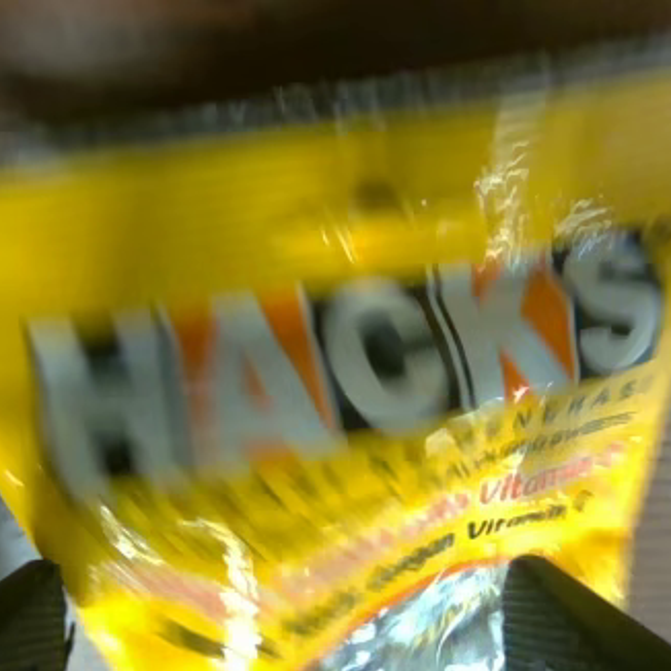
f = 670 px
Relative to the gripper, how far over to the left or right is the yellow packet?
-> Right: 0.004 meters
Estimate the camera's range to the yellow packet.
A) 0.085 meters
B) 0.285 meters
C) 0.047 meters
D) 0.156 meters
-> A
